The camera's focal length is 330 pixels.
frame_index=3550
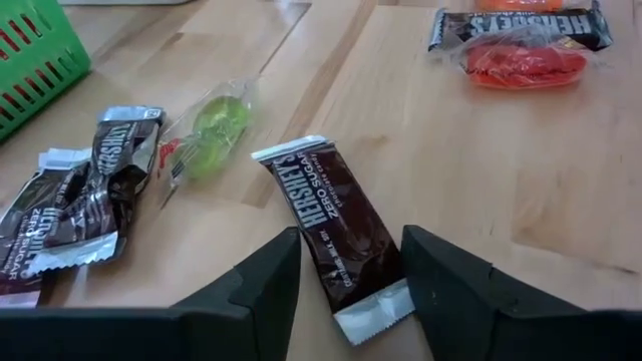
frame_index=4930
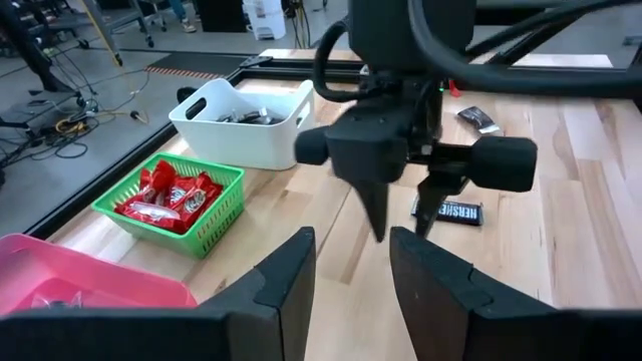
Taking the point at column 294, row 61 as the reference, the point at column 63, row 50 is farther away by 317.4 cm.
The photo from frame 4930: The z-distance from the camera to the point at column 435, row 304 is 7.2 cm.
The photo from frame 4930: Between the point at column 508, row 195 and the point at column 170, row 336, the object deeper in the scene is the point at column 508, row 195.
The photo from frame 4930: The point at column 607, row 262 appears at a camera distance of 30.6 cm.
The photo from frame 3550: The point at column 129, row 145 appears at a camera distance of 14.3 cm.
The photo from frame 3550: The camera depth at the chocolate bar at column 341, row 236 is 10.3 cm.
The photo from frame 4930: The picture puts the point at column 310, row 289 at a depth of 9.0 cm.
